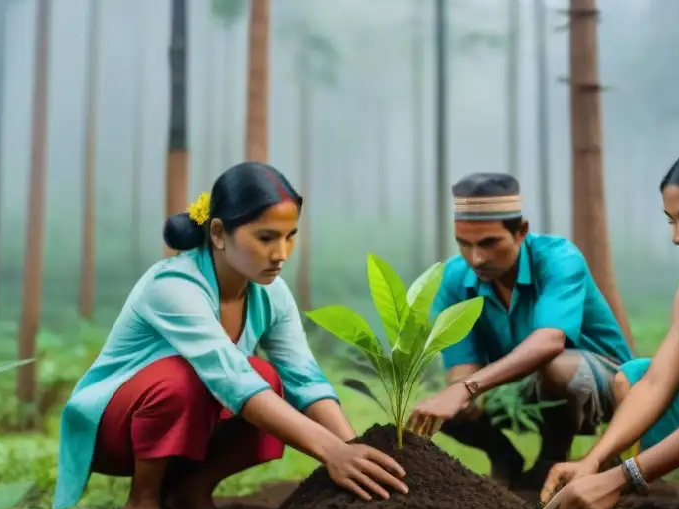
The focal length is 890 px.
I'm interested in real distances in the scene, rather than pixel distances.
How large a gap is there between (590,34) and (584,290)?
2.08 m

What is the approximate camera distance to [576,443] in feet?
16.8

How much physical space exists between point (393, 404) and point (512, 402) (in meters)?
0.89

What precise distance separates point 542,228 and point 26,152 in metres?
6.84

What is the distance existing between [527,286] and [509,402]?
1.35ft

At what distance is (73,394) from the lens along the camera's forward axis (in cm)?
260

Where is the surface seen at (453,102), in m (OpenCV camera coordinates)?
(2.23, -2.98, 17.38)

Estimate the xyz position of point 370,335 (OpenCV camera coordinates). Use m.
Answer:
(0.08, 0.20, 2.23)

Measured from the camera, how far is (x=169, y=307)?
2.46m

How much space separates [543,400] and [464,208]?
29.6 inches

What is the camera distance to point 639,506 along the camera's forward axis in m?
2.52

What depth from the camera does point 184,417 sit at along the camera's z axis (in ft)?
7.98

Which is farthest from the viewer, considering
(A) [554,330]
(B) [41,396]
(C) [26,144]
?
(C) [26,144]

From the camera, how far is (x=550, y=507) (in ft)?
7.19

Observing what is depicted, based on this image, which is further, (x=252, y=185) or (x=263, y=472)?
(x=263, y=472)

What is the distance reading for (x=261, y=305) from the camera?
2.72 metres

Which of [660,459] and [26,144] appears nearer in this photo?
[660,459]

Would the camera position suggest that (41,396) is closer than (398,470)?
No

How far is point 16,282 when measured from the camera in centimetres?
1245

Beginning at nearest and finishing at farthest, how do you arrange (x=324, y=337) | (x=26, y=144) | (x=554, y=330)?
(x=554, y=330) → (x=324, y=337) → (x=26, y=144)

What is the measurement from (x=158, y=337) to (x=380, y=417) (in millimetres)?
3524

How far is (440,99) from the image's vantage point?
28.1ft

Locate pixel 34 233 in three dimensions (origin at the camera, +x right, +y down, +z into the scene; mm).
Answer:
(-2206, -150, 6483)
